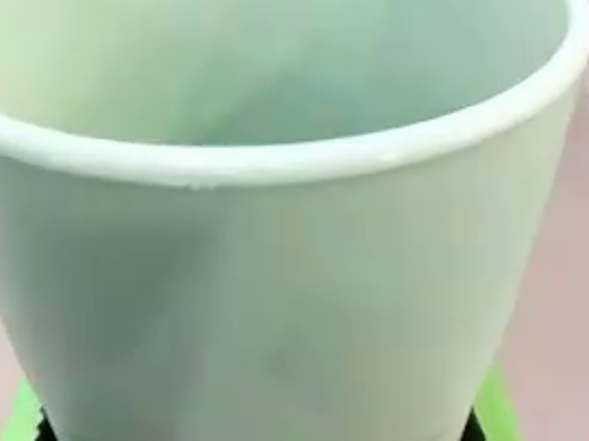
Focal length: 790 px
Q: Could you check which is nearer to the camera, the spot at pixel (x=216, y=101) or the spot at pixel (x=405, y=426)? Reply in plain English.
A: The spot at pixel (x=405, y=426) is the nearer one.
Q: So which is further, the spot at pixel (x=11, y=96) or the spot at pixel (x=537, y=79)? Reply in plain English.
A: The spot at pixel (x=11, y=96) is the farther one.
Q: Give the depth of the spot at pixel (x=248, y=359) relative to the camera. In centimetres, please. Reply in plain English.
A: The spot at pixel (x=248, y=359) sits about 7.1 centimetres away.
Q: What's the range from the camera to the spot at pixel (x=420, y=74), in centimetres? Reply in plain English.
A: Roughly 11.3 centimetres.
Q: Depth reading at the spot at pixel (x=405, y=405), in centimetres? Reply in plain English.
A: It's about 8.4 centimetres away.
Q: Quick check: how far is the spot at pixel (x=216, y=101) from the spot at pixel (x=537, y=79), in centimetres? Reply in plain English.
A: 6.7 centimetres or so.
